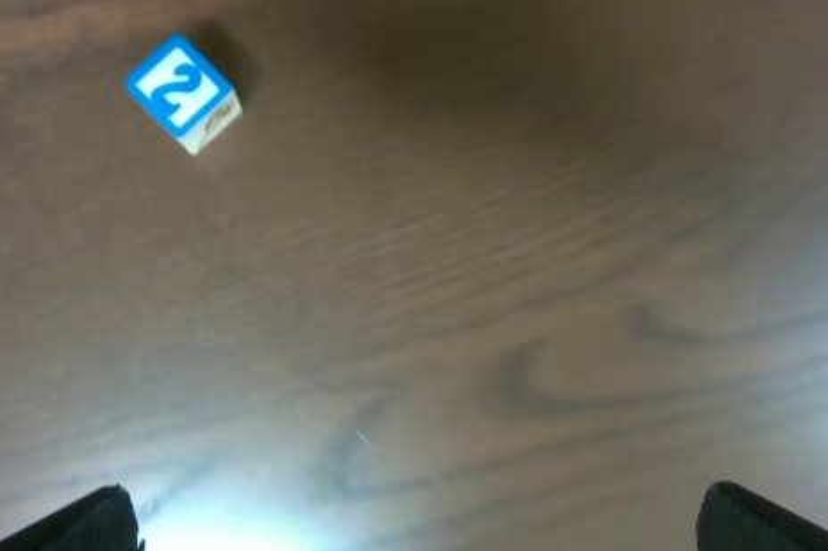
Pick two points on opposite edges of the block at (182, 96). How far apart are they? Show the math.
Actual size ≈ 3.0 cm
Opposite edges: (157, 122), (213, 66)
Apparent size = √((213 − 157)² + (122 − 66)²) = 79 px
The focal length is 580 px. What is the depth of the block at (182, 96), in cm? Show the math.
Depth = focal length × actual size ÷ apparent size = 580 × 3.0 ÷ 79 = 22.0 cm
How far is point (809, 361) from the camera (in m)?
0.31
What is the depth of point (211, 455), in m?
0.26
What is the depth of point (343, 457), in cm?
27.0
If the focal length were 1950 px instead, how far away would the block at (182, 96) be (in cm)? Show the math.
Depth = focal length × actual size ÷ apparent size = 1950 × 3.0 ÷ 79 = 74.1 cm
